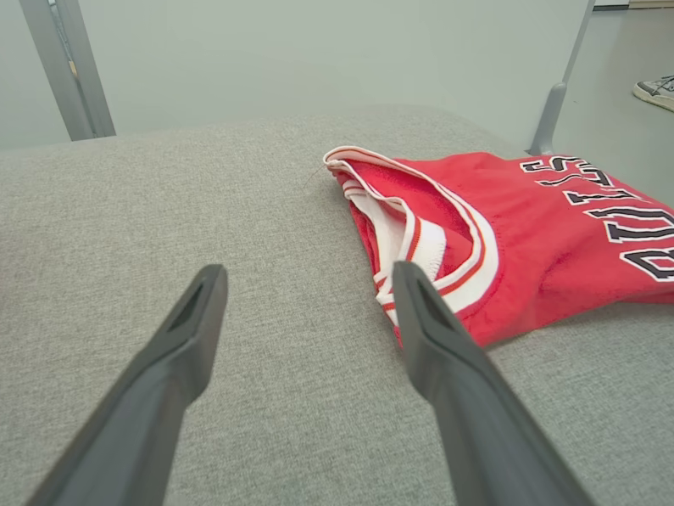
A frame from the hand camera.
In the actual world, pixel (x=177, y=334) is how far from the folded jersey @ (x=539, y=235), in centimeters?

Looks like 22.1 cm.

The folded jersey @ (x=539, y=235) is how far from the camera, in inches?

The depth is 9.7 in.

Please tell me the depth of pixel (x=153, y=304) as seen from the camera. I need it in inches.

8.5 in.

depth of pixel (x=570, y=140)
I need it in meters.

Depth: 1.439 m.

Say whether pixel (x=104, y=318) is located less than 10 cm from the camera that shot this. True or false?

False.

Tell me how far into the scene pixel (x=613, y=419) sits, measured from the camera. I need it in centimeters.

19.8 cm or so.

